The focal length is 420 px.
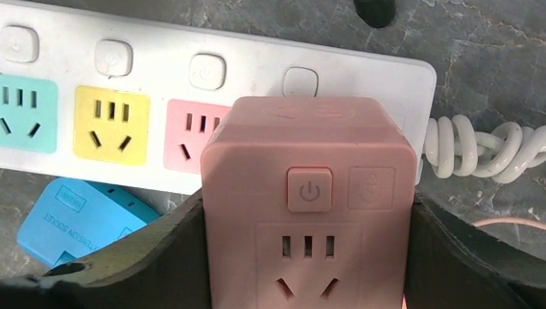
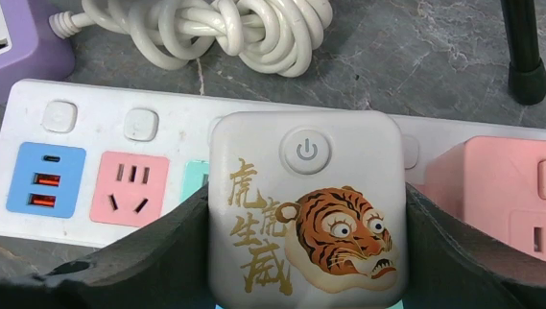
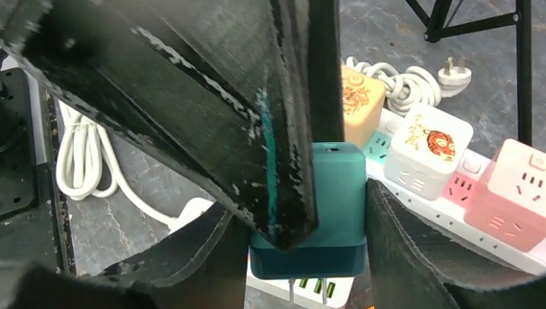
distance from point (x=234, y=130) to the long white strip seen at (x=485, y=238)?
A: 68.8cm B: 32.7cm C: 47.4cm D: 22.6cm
B: 32.7cm
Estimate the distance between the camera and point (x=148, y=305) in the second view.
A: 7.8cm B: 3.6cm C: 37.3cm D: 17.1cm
A: 7.8cm
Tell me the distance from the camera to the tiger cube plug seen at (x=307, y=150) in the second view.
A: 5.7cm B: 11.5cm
B: 11.5cm
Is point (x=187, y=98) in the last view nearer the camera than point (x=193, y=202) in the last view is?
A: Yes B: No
A: Yes
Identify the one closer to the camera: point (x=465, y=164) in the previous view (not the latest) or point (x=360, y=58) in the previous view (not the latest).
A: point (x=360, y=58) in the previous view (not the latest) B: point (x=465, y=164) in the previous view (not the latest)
B: point (x=465, y=164) in the previous view (not the latest)
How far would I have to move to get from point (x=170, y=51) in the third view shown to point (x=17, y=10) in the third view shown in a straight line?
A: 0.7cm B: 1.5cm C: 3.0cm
C: 3.0cm
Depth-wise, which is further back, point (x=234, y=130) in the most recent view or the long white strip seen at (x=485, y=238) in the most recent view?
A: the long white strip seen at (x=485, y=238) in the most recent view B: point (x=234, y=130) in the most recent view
A: the long white strip seen at (x=485, y=238) in the most recent view
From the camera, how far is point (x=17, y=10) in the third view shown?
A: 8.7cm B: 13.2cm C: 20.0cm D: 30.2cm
A: 8.7cm
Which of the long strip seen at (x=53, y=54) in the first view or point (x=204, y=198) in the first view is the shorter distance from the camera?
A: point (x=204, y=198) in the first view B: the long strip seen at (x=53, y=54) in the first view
A: point (x=204, y=198) in the first view
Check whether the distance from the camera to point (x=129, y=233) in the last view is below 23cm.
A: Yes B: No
B: No
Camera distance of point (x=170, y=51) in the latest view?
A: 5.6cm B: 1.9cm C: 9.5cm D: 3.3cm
C: 9.5cm
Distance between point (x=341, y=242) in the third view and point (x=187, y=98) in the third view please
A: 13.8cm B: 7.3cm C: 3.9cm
B: 7.3cm
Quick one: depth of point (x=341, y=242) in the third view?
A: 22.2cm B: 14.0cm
B: 14.0cm
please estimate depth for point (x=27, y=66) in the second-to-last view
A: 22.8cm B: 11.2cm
A: 22.8cm
